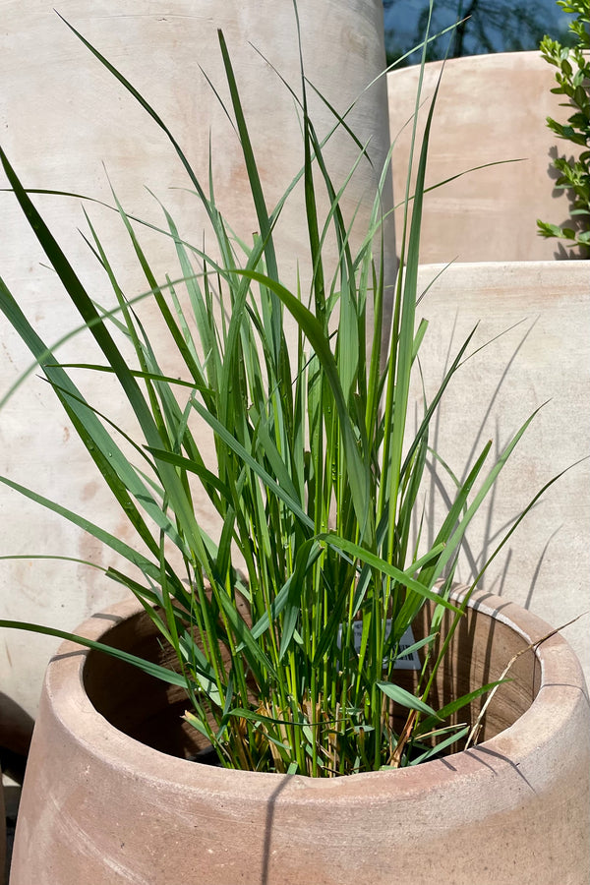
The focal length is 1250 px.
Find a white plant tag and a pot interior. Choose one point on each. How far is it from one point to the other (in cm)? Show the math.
White plant tag: pixel (403, 645), depth ~ 93.3 cm
Pot interior: pixel (182, 740), depth ~ 100.0 cm
Difference in the image plane ~ 19.3 cm
Depth difference = 100.0 - 93.3 = 6.7 cm
Distance = sqrt(difference in the image plane**2 + depth difference**2) = sqrt(19.3**2 + 6.7**2) = 20.4 cm
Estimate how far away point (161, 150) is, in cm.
110.7
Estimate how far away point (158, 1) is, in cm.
108.8
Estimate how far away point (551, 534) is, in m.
1.16
